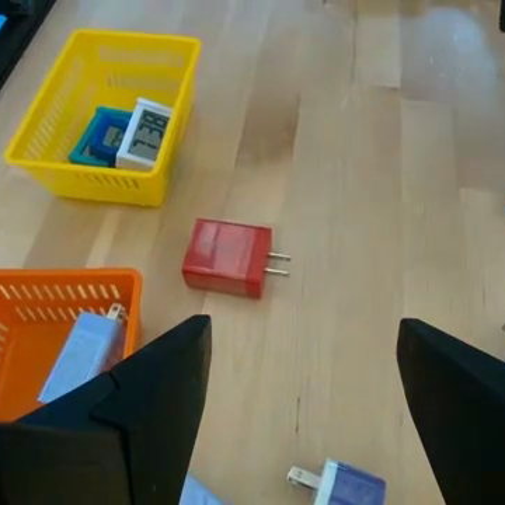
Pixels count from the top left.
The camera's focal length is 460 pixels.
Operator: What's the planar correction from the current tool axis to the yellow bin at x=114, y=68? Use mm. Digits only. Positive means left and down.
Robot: [145, -77]
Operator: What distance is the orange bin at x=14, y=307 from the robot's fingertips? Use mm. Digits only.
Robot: 254
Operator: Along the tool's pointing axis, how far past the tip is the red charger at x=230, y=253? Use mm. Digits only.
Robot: 200
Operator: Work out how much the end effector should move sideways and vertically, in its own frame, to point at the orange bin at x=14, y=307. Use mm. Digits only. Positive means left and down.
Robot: [172, 77]
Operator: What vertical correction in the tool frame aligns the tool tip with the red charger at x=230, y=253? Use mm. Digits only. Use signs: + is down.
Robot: 49
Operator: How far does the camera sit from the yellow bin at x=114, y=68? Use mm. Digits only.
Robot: 411
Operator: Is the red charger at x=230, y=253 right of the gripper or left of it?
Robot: left
